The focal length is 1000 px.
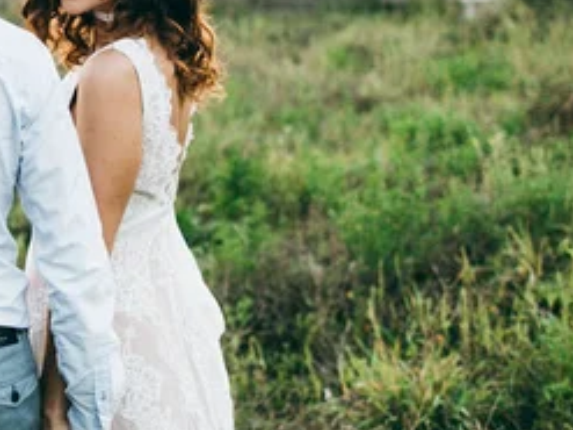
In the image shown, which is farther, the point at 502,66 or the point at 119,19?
the point at 502,66

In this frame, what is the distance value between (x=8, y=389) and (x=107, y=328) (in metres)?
0.25

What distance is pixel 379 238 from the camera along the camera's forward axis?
5.44 metres

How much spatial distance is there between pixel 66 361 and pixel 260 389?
7.80ft

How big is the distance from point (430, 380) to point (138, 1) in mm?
2292

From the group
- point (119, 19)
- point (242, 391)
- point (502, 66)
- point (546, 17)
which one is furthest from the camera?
point (546, 17)

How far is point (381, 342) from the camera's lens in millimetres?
4481

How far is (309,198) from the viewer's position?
6.47 meters

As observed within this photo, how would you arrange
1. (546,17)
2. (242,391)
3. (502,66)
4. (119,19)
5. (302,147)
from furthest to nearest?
(546,17)
(502,66)
(302,147)
(242,391)
(119,19)

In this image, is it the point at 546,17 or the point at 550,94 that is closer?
the point at 550,94

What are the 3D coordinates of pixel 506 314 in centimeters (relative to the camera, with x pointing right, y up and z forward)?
(104, -47, 504)

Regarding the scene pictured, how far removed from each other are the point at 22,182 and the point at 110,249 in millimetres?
364

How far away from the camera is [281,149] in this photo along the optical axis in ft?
24.5

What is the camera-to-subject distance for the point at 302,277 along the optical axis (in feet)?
17.2

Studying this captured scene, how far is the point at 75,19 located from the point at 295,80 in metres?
7.35

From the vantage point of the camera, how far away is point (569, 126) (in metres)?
7.96

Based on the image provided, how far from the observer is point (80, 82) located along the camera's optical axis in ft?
7.56

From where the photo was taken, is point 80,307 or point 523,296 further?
point 523,296

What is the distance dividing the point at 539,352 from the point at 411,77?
19.4ft

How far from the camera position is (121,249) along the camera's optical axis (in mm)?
2469

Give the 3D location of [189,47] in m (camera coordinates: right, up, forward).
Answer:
(-0.25, 0.43, 2.56)

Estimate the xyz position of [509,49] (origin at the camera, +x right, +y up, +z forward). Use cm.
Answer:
(230, 173, 1085)

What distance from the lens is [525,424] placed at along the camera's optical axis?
417 cm
